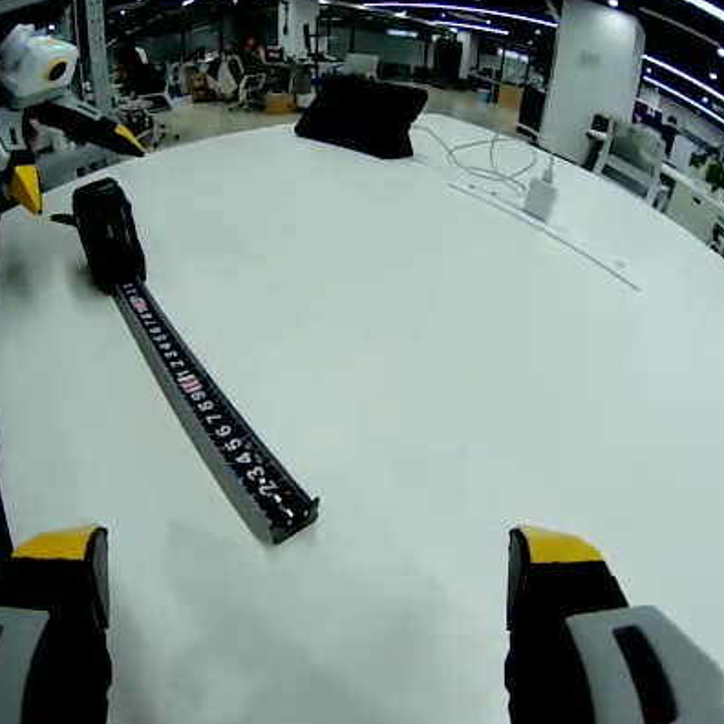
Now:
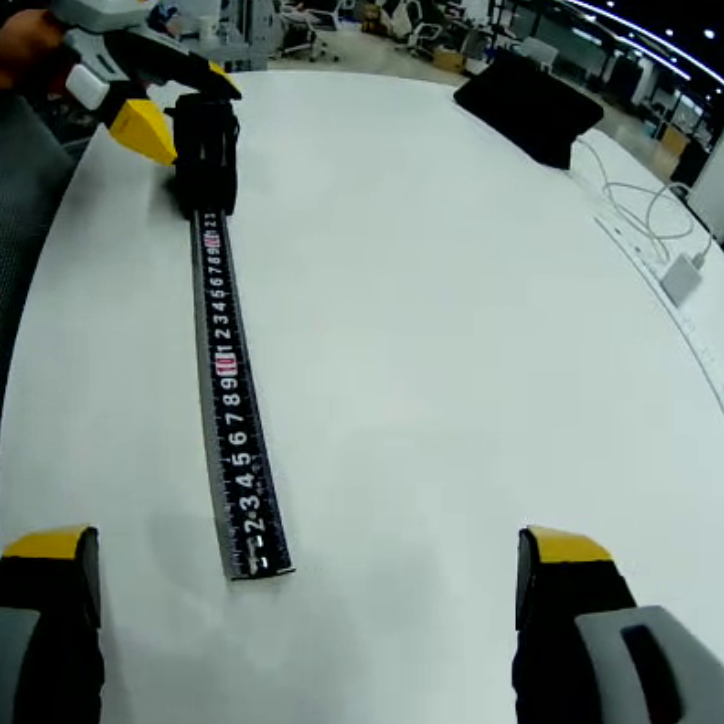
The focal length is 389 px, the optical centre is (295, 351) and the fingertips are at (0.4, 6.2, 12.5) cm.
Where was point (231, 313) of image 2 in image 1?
[177, 347]
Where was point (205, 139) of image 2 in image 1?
[109, 218]
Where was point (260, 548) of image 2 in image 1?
[280, 503]
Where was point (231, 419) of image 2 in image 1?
[211, 419]
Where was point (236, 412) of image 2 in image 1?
[214, 412]
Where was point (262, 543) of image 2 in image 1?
[280, 499]
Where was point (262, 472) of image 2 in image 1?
[255, 446]
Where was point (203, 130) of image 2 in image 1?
[104, 213]
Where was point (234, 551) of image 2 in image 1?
[262, 513]
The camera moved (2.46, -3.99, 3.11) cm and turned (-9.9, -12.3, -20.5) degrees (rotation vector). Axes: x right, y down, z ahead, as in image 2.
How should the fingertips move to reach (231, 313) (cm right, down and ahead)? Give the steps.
Same point in image 1: (177, 347)
Lens distortion: small
With the camera's turn undone = (177, 347) rotated by (9.9, 12.3, 20.5) degrees = (281, 255)
Shift in y = 255 − 313 = -58 px
Pixels from centre = 255 − 351 = -96 px
Depth = (focal length × move down − pixels from centre × move ahead) ÷ shift = (389 × (-3.99) − (-96) × 3.11) ÷ (-58) = (-1552.11 − (-298.56)) ÷ (-58) = -1253.55 ÷ (-58) = 21.6 cm
Right of the camera = (x − centre x) × depth ÷ focal length = (231 − 295) × 21.6 ÷ 389 = -3.6 cm
Down from the camera = (y − centre y) × depth ÷ focal length = (313 − 351) × 21.6 ÷ 389 = -2.1 cm
Offset = (right, down, depth) − fingertips = (-3.6, -2.1, 21.6) − (0.4, 6.2, 12.5) = (-4.0, -8.3, 9.1) cm
Between the fingers? no
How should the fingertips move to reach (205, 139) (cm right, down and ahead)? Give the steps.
Same point in image 1: (109, 218)
Lens distortion: too large to triangulate
Estimated depth ≈ 23.5 cm
Right of the camera ≈ -6.2 cm
Down from the camera ≈ -14.6 cm
Offset = (right, down, depth) − fingertips = (-6.2, -14.6, 23.5) − (0.4, 6.2, 12.5) = (-6.6, -20.8, 11.0) cm
Between the fingers? no
